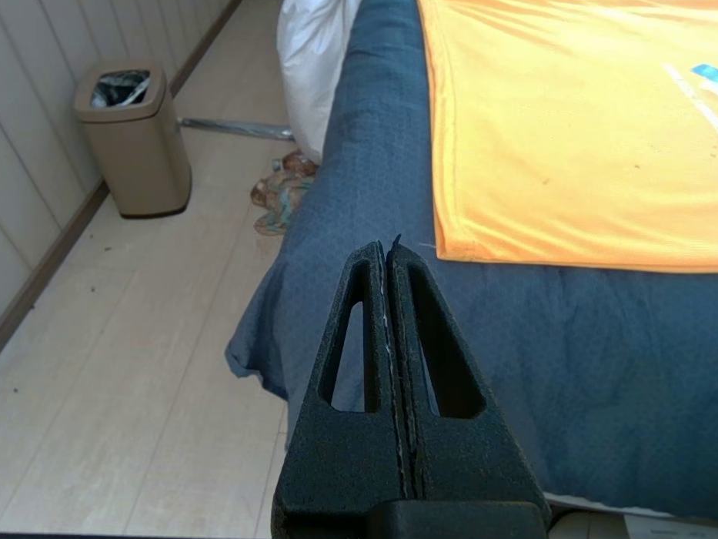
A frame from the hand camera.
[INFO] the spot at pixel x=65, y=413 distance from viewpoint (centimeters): 86.4
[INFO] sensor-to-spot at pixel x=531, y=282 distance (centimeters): 35.6
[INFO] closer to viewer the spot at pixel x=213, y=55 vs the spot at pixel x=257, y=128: spot at pixel x=257, y=128
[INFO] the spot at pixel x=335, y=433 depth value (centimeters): 7.9
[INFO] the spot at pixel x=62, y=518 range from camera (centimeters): 76.1
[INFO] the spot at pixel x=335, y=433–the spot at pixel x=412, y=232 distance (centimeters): 30.0
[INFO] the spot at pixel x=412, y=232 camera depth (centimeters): 37.2
